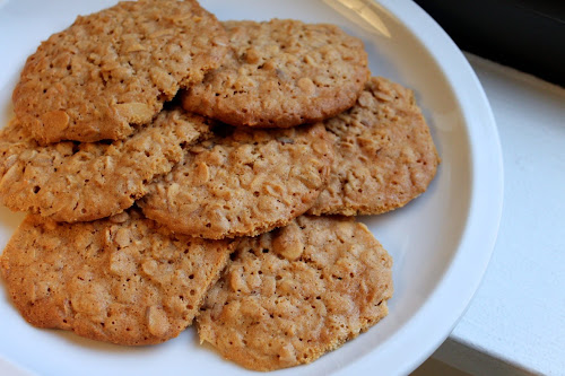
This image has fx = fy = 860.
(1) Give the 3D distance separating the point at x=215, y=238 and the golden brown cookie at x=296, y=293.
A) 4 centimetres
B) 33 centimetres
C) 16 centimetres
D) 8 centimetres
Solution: A)
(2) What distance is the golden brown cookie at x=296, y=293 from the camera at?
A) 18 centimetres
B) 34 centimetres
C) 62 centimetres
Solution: B)
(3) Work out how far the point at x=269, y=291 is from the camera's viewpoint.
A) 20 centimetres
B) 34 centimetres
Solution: B)
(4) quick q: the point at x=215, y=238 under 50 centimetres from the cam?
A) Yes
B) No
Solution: A)
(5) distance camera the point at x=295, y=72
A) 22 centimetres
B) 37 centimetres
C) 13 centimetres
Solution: B)
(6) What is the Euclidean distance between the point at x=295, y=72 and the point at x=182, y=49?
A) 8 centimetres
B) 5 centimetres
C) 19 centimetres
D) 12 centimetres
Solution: B)
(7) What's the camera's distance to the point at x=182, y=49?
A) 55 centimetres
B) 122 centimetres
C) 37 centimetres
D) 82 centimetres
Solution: C)
